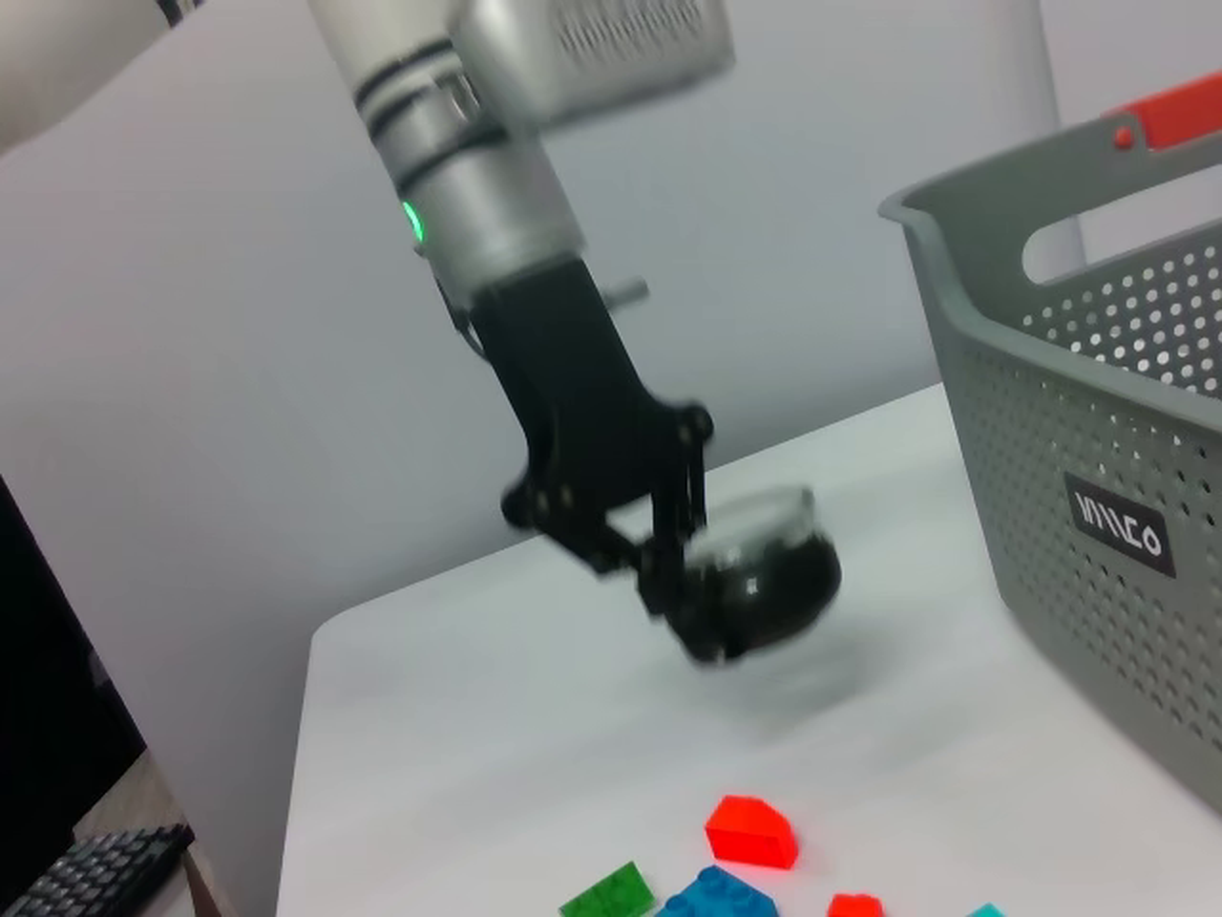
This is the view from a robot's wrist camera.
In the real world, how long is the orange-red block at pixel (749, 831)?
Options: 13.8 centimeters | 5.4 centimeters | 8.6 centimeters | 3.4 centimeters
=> 3.4 centimeters
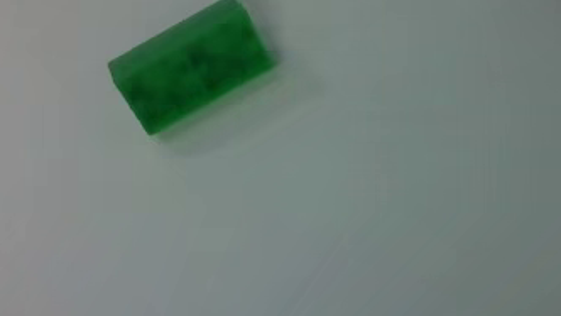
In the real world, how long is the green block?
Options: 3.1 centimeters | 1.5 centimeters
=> 3.1 centimeters
